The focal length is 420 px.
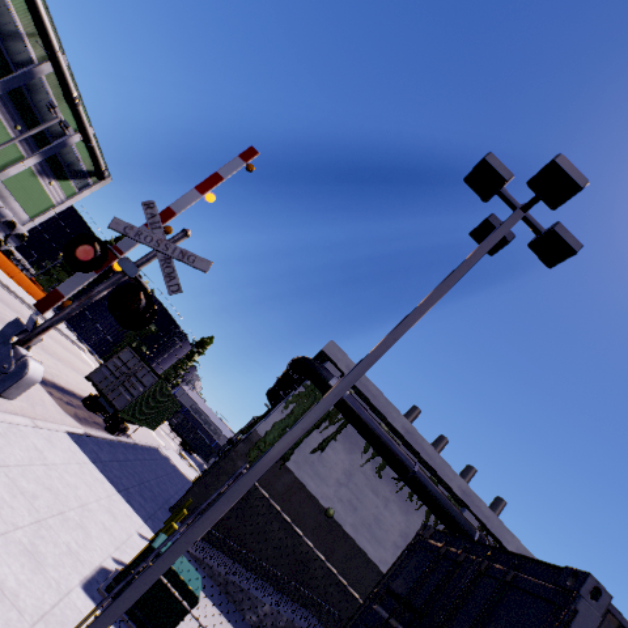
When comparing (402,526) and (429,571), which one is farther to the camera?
(402,526)

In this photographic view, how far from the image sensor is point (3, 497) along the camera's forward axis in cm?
660

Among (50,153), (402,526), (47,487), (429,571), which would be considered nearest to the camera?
(429,571)

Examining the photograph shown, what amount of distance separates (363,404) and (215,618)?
11935 mm

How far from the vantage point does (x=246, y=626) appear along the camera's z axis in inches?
537

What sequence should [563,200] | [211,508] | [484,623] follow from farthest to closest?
1. [563,200]
2. [211,508]
3. [484,623]

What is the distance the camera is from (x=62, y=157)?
144 ft

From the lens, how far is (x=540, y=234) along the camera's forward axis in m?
7.92

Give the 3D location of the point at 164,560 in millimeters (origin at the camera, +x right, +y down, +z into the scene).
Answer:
(-1808, 2994, 4888)

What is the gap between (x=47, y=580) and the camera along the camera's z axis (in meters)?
5.83

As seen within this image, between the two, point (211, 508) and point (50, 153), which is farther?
point (50, 153)

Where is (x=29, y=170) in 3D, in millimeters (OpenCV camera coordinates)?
(-27957, -13896, 42078)

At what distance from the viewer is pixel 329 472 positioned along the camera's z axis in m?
19.8

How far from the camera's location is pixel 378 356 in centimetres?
637

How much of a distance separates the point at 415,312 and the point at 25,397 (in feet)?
42.9

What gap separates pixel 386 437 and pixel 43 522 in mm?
14886

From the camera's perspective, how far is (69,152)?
44170 millimetres

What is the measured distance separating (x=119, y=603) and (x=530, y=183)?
8728mm

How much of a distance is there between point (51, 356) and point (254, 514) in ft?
51.7

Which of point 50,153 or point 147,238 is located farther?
point 50,153

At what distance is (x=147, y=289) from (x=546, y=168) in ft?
23.4

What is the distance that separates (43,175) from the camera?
43.8 m

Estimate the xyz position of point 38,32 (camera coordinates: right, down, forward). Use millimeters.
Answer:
(-20246, -20581, 32099)
